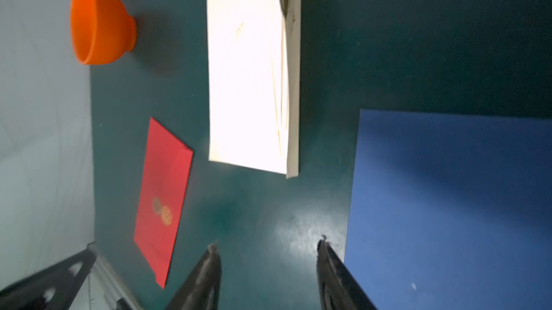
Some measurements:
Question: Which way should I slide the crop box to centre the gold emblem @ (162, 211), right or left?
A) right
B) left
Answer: B

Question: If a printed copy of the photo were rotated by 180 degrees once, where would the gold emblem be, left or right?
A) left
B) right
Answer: B

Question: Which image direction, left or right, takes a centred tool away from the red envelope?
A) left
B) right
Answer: B

